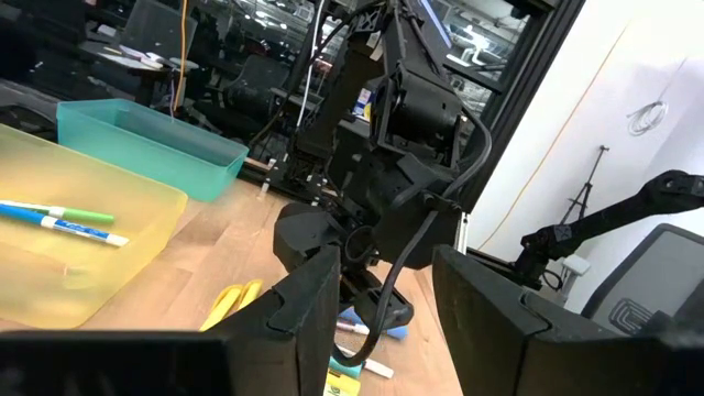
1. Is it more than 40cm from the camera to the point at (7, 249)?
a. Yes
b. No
b.
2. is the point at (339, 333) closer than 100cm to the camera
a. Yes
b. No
a.
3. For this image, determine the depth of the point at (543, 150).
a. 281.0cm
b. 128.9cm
a.
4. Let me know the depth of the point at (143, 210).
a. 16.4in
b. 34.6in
a.
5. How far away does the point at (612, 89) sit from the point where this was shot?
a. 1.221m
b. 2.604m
b.
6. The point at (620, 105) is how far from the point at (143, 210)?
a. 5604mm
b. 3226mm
b.
